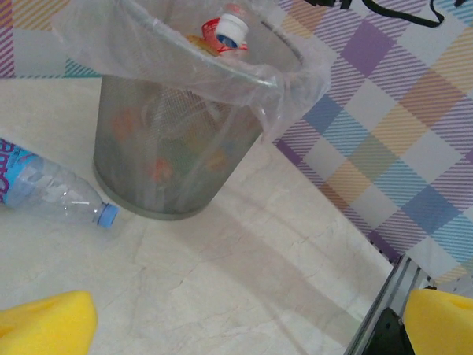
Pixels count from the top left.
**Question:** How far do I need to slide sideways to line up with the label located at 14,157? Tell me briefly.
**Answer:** Maybe 10.7 in to the left.

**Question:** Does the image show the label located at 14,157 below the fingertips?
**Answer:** No.

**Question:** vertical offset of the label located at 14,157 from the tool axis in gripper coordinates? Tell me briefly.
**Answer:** Go 2.0 in down.

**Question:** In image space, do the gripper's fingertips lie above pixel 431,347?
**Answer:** Yes.

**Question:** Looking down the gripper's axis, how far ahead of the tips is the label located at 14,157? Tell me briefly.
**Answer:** Something like 10.7 in.

